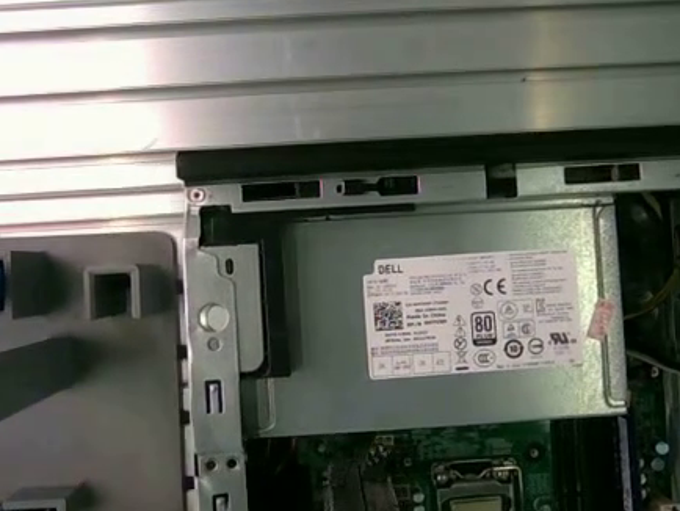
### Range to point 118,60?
roughly 37.6 cm

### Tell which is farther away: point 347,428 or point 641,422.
point 641,422

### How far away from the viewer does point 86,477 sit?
roughly 36.5 cm

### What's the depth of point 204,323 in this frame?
roughly 20.7 cm

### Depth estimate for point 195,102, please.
roughly 37.7 cm

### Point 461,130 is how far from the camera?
roughly 38.5 cm

